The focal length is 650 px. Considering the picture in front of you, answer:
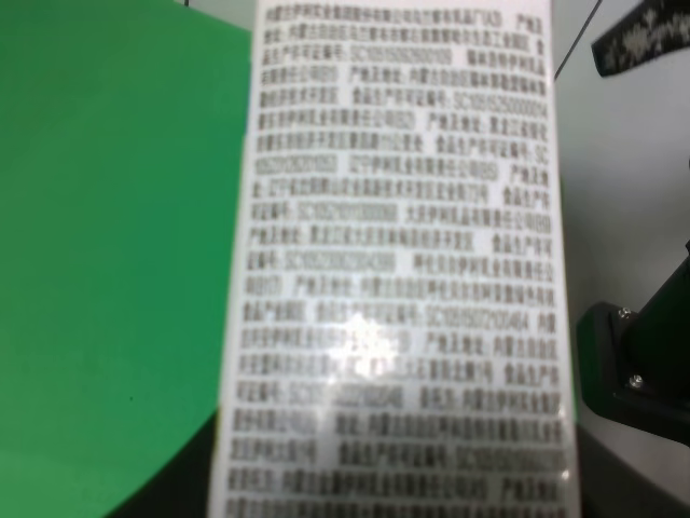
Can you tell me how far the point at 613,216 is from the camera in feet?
1.697

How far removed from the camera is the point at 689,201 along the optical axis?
1.705ft

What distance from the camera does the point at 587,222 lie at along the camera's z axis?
1.691ft

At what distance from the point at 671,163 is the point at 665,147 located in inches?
0.53

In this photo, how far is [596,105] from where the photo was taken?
0.526 m

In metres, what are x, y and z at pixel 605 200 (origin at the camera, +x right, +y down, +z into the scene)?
(0.205, -0.044, 0.519)

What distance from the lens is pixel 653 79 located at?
52.4 centimetres

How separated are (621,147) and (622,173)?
0.021 meters

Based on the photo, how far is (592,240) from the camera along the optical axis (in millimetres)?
512

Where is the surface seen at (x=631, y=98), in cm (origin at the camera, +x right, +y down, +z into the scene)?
(22.7, -12.5, 52.4)

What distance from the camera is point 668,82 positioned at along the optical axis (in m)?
0.524

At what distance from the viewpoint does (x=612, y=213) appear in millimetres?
518

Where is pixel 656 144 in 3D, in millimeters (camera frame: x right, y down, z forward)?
(246, -89, 523)

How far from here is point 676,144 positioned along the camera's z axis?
20.60 inches
